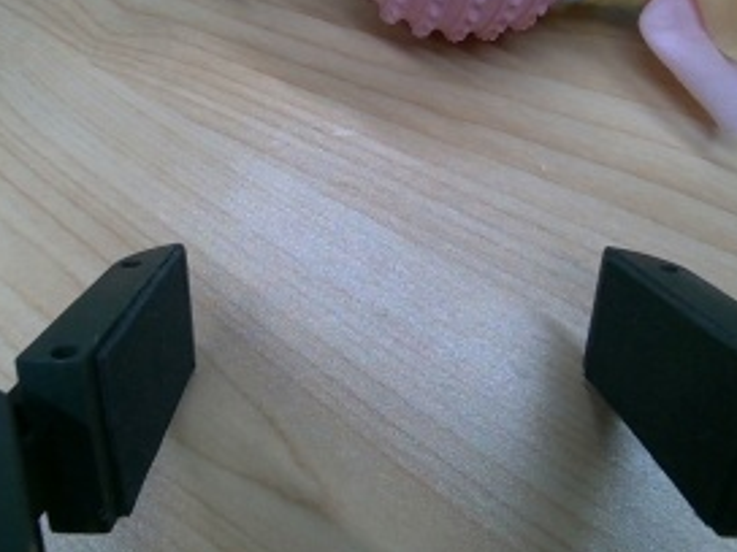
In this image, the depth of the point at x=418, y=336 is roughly 10.7 cm.
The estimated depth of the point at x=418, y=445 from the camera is 9.8 cm.
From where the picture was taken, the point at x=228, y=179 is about 12.1 cm away.
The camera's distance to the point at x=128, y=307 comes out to 6.6 cm.
